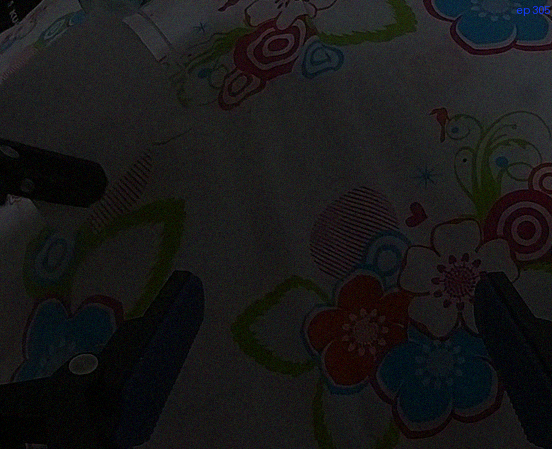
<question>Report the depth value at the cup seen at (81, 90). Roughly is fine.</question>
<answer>~148 mm</answer>
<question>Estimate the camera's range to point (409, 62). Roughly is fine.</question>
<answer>~186 mm</answer>
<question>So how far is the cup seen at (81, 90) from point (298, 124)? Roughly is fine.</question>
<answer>~98 mm</answer>
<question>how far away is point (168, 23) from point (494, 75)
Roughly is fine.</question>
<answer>~236 mm</answer>
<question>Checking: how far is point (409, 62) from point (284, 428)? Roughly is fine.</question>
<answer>~169 mm</answer>
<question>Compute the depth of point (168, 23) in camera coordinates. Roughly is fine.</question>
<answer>~288 mm</answer>
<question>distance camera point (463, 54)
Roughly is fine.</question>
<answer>~178 mm</answer>
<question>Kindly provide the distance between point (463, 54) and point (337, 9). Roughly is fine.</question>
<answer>~87 mm</answer>
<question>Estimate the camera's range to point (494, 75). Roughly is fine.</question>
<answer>~166 mm</answer>
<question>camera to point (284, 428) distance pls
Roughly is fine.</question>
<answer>~132 mm</answer>
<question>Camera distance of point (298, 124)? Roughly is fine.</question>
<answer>~191 mm</answer>
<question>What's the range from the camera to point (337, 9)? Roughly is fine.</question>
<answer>~226 mm</answer>
